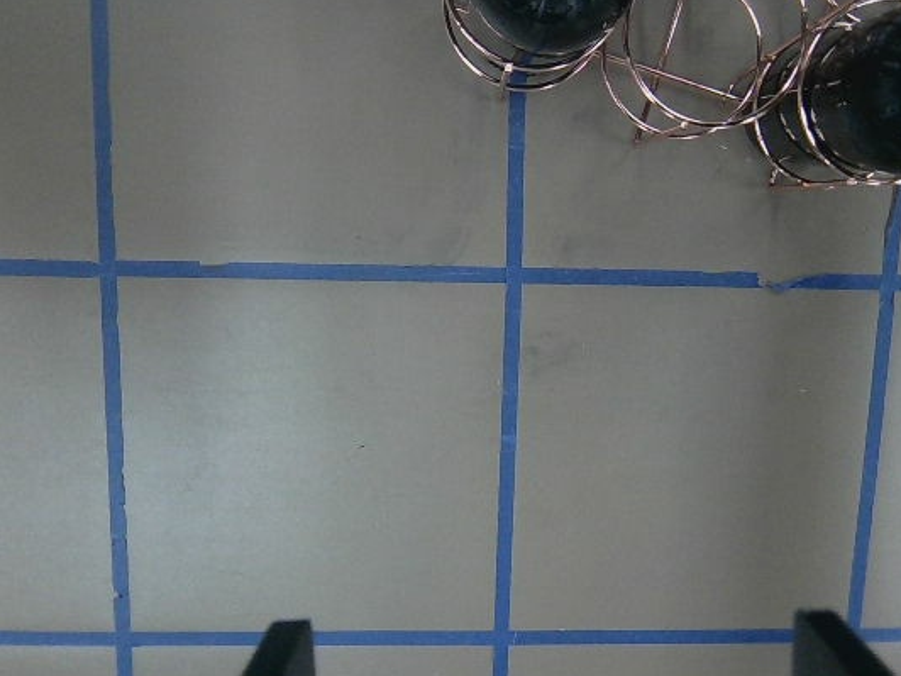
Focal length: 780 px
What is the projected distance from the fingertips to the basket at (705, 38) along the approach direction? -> around 32.4 cm
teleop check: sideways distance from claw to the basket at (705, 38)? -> right: 11.5 cm
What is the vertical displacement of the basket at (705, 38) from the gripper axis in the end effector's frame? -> up: 21.0 cm
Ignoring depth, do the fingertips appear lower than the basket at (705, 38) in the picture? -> yes
